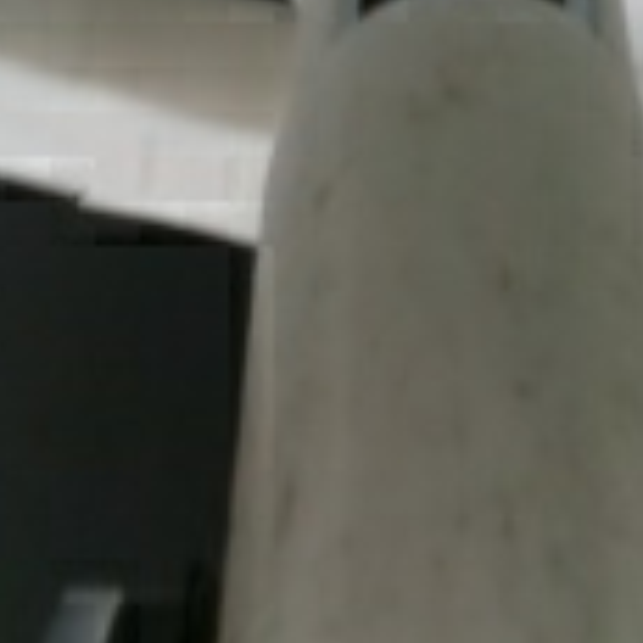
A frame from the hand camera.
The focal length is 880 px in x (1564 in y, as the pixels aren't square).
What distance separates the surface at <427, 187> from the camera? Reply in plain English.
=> The z-distance from the camera to the surface at <427, 187> is 3.1 in.
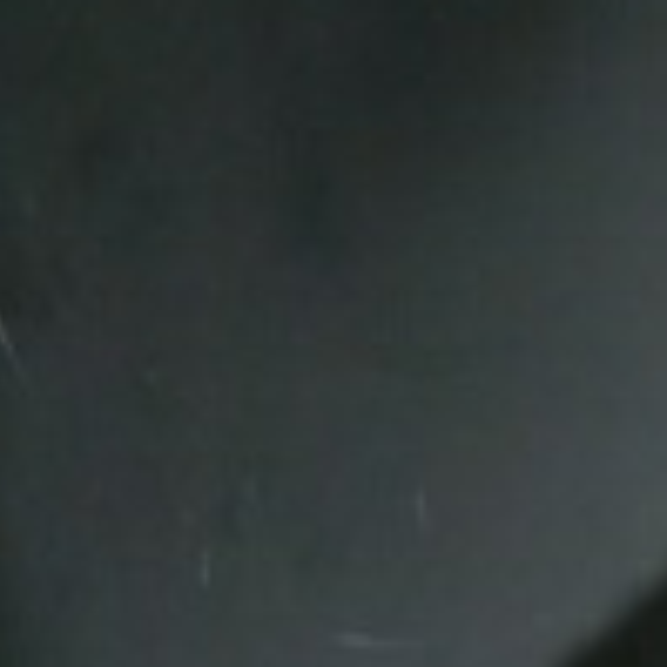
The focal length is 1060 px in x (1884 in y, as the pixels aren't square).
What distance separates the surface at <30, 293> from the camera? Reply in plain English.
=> The z-distance from the camera to the surface at <30, 293> is 6.4 in.
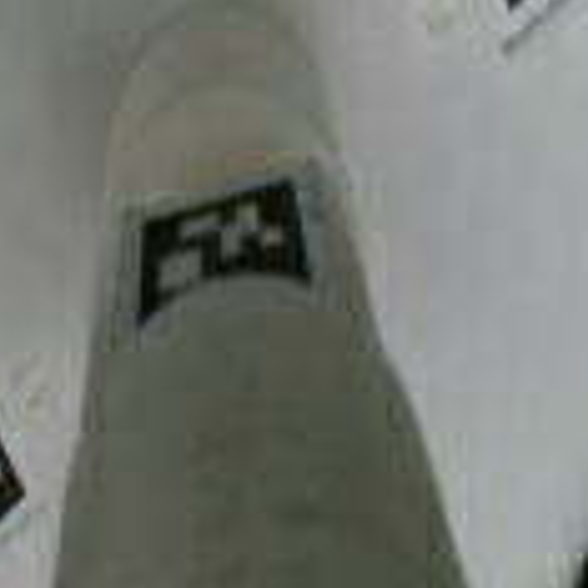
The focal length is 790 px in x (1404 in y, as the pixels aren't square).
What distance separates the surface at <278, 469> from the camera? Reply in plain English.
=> The z-distance from the camera to the surface at <278, 469> is 2.7 in.
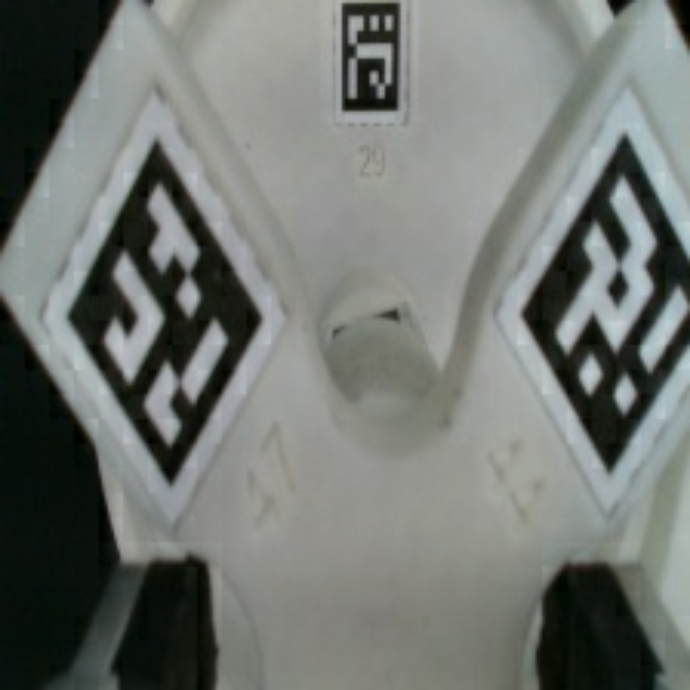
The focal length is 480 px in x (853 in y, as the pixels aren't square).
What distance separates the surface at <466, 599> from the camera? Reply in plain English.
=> The z-distance from the camera to the surface at <466, 599> is 2.7 in.
